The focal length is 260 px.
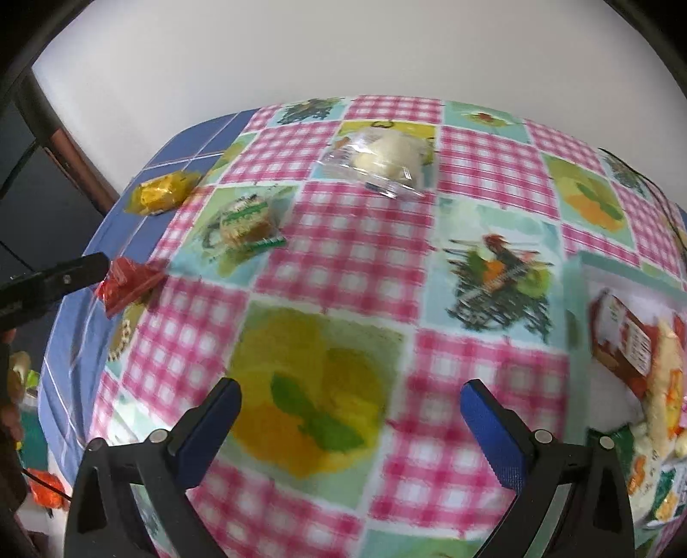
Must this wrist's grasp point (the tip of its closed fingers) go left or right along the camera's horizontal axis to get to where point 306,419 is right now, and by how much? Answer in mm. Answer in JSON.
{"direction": "left", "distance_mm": 27}

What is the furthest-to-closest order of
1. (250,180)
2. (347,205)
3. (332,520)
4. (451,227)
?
(250,180) → (347,205) → (451,227) → (332,520)

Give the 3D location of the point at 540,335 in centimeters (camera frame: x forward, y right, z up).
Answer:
(14.6, 13.3, -2.3)

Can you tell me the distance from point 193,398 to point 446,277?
20.7 cm

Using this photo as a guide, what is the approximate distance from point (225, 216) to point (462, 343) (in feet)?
0.715

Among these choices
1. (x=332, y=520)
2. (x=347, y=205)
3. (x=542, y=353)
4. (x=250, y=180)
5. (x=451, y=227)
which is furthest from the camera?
(x=250, y=180)

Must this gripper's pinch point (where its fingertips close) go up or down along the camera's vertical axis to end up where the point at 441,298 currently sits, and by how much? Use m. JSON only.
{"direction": "up", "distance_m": 0.039}

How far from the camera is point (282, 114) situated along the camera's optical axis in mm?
321

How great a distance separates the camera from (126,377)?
181 millimetres

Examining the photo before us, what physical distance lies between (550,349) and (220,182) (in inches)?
14.57

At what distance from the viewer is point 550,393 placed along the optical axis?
0.128 m

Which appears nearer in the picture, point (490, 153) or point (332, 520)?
point (332, 520)

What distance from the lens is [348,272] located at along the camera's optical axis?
0.622ft

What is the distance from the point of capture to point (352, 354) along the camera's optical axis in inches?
6.45

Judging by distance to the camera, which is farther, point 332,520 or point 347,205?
point 347,205

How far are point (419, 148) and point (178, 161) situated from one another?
16.19 inches

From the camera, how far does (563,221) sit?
0.579 ft

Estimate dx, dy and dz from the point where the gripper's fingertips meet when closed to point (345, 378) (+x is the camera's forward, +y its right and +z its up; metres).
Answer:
(0.029, -0.003, -0.011)

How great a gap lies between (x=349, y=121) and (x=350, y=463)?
35.4cm

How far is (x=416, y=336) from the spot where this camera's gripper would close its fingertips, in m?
0.055

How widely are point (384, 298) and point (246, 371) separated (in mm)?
108

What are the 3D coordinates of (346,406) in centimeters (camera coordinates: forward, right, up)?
(15.1, -0.1, -6.3)

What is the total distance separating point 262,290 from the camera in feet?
0.639

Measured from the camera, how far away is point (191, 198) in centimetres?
27.4

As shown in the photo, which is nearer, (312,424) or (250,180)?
(312,424)

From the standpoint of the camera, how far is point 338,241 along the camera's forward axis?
0.667 ft

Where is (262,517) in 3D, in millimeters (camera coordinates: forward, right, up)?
(121, -55, -139)
